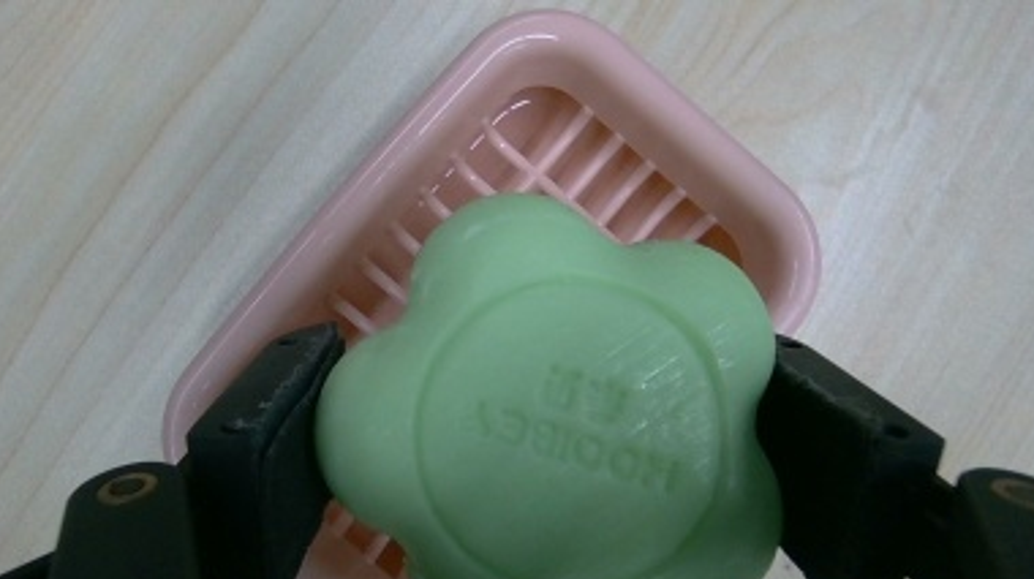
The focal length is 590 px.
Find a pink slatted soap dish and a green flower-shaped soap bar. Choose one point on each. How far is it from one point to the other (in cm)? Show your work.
Pink slatted soap dish: at (542, 93), depth: about 13.8 cm
Green flower-shaped soap bar: at (556, 430), depth: about 7.3 cm
Offset in the image plane: about 6.8 cm
Depth offset = 13.8 - 7.3 = 6.5 cm
Straight-line distance = sqrt(offset in the image plane^2 + depth offset^2) = sqrt(6.8^2 + 6.5^2) = 9.4 cm
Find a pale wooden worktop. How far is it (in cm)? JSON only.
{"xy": [66, 175], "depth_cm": 14.4}
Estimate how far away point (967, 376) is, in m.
0.151
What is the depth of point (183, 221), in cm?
14.5
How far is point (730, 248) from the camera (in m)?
0.133
